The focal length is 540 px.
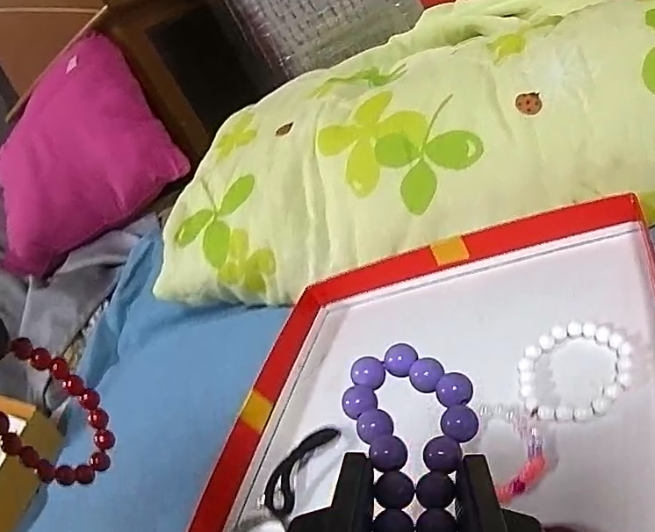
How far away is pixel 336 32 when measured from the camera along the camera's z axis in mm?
990

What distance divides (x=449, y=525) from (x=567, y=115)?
0.31 m

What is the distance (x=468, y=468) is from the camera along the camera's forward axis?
109 mm

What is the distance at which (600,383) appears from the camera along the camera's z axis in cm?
23.9

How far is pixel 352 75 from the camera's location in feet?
2.00

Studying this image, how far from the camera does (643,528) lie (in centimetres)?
16.9

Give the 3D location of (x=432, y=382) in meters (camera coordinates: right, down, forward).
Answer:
(0.027, 0.030, 0.136)

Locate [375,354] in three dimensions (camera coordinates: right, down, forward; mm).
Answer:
(32, 60, 364)

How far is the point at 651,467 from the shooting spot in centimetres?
18.7

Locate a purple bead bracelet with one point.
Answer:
(413,438)

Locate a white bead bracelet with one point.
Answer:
(577, 372)

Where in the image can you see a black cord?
[320,439]

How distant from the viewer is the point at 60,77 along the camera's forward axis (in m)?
0.86

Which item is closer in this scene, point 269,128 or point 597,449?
point 597,449

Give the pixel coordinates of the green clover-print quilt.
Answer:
[575, 104]

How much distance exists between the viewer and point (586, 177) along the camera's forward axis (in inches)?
12.99

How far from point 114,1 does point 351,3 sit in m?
0.44

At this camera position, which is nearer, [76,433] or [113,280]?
[76,433]

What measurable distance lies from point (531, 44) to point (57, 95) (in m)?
0.82

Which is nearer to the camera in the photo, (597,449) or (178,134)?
(597,449)

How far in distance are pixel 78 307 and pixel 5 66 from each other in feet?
2.33
